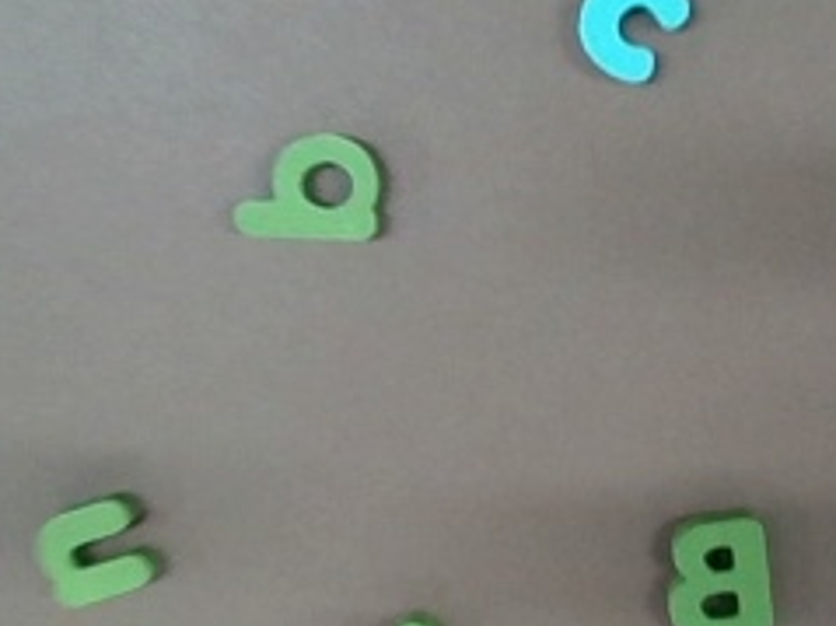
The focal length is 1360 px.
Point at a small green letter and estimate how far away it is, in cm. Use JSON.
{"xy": [718, 599], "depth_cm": 33.7}
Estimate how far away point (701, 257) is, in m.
0.32
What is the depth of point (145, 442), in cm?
32.9
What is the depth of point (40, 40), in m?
0.31
